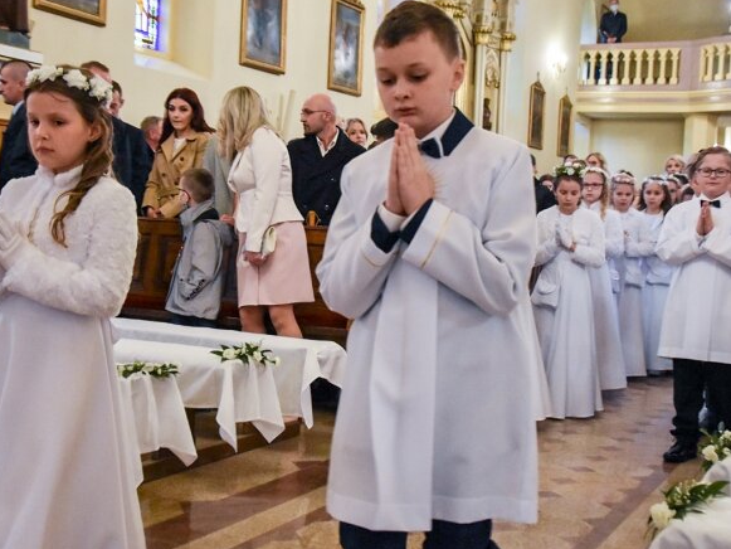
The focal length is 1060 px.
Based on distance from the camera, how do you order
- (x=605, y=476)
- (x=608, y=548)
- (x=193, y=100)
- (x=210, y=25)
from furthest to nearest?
(x=210, y=25) > (x=193, y=100) > (x=605, y=476) > (x=608, y=548)

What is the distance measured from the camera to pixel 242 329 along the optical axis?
674 centimetres

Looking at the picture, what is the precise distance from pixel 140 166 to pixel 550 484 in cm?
395

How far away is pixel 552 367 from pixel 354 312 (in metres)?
5.10

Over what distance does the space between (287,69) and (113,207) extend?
9730mm

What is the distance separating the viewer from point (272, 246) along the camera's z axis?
6140mm

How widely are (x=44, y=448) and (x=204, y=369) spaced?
2194mm

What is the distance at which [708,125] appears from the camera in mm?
23380

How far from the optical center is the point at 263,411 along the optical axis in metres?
5.22

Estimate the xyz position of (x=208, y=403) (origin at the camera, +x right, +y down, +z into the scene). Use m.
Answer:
(-0.74, 0.61, 4.99)

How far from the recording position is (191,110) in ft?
23.1

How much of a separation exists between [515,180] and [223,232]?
4.46 metres

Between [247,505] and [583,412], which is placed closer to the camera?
[247,505]

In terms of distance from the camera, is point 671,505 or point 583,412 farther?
point 583,412

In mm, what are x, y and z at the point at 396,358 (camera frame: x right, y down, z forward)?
(67, 179, 2263)

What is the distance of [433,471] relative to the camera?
2.27 meters

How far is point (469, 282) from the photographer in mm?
2234

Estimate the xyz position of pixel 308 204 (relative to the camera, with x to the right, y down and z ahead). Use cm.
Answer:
(-40, -49, 745)

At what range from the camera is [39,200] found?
297 cm

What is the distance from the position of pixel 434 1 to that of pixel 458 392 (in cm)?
1471

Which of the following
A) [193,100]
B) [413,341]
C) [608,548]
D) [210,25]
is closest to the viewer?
[413,341]

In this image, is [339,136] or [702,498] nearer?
[702,498]

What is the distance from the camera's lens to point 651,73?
2330 centimetres
